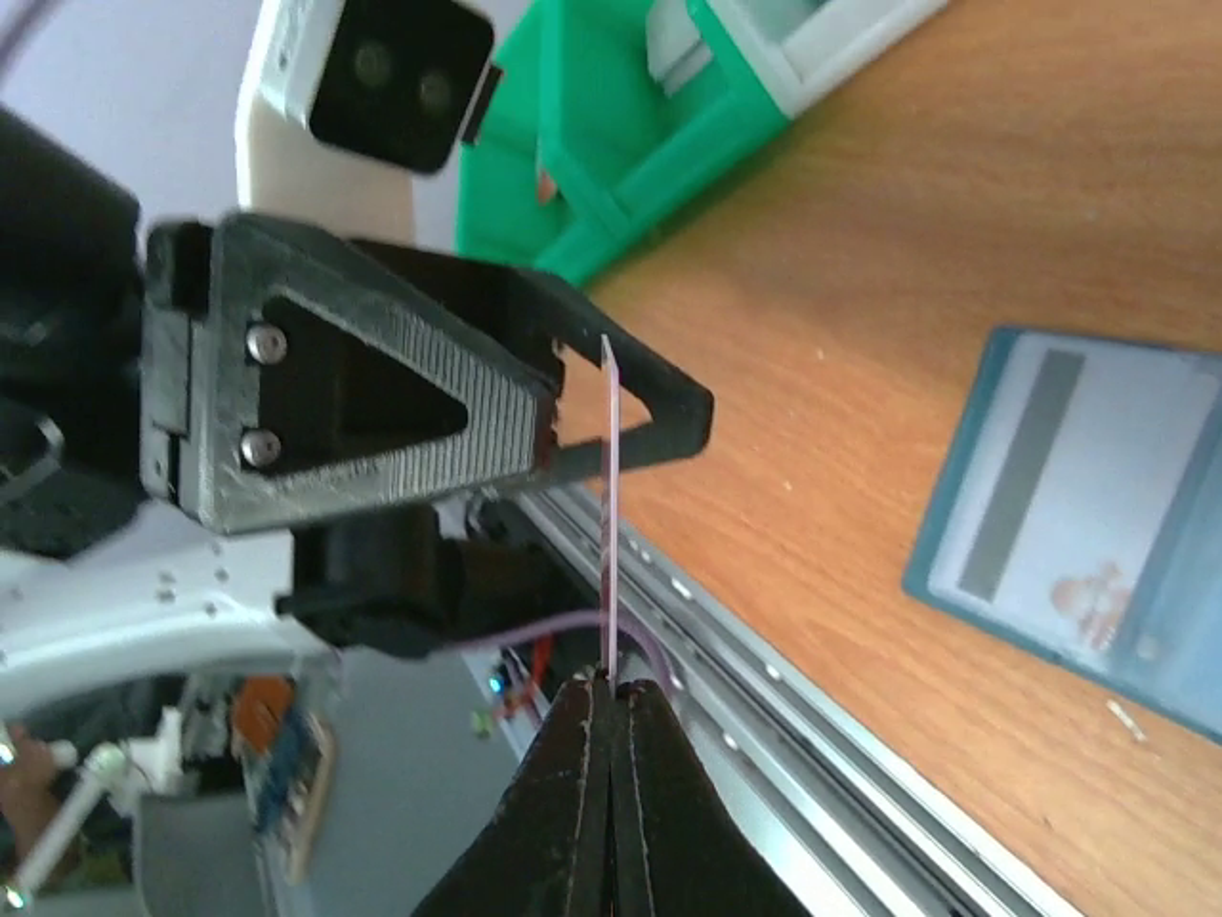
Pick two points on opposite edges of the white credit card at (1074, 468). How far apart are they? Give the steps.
Physical span: about 9.4 cm
Opposite edges: (1008, 625), (1126, 345)
Apparent span = sqrt((1126 - 1008)^2 + (625 - 345)^2) = 304 px
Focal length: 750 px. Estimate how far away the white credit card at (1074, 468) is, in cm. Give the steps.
Depth = focal length * physical span / apparent span = 750 * 9.4 / 304 = 23.2 cm
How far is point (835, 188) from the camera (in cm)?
34.8
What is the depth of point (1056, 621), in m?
0.229
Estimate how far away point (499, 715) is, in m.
0.439
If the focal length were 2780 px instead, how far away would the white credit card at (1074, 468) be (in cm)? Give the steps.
Depth = focal length * physical span / apparent span = 2780 * 9.4 / 304 = 86.0 cm
